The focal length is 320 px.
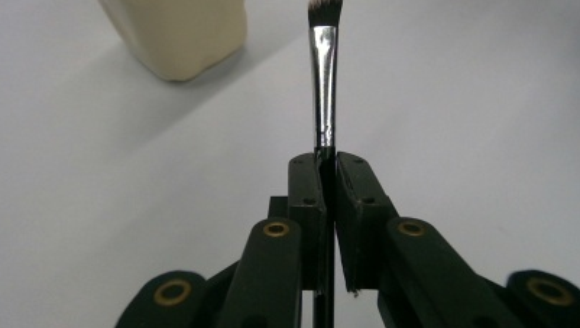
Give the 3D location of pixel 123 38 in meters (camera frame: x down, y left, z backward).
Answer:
(-0.091, 0.120, -0.226)

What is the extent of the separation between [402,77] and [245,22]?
5.10 inches

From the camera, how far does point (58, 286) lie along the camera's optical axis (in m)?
0.171

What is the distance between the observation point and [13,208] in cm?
19.0

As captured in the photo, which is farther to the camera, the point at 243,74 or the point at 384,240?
the point at 243,74

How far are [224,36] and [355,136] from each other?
4.61 inches

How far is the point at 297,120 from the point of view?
8.90 inches

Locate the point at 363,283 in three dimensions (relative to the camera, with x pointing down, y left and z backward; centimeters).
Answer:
(3.1, -1.9, -8.1)

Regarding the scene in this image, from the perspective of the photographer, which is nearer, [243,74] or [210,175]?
[210,175]

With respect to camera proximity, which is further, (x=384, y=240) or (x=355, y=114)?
(x=355, y=114)

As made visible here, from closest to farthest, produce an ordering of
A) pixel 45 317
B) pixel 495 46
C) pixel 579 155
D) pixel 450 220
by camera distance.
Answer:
pixel 45 317 < pixel 450 220 < pixel 579 155 < pixel 495 46

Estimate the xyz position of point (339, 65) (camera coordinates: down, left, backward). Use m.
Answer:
(-0.079, -0.040, -0.251)

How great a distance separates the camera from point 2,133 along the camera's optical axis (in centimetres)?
21.2

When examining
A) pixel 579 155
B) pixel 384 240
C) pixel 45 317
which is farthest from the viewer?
pixel 579 155

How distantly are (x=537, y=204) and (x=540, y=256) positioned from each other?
0.035 meters

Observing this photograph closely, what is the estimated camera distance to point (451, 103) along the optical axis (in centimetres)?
23.9

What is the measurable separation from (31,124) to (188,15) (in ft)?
0.444

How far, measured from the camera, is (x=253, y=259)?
0.206 feet

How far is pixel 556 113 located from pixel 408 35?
0.130 metres

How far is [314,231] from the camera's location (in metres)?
0.078

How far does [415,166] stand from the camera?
21.3 cm

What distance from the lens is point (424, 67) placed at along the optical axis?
25.5cm

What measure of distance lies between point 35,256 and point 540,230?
303 mm
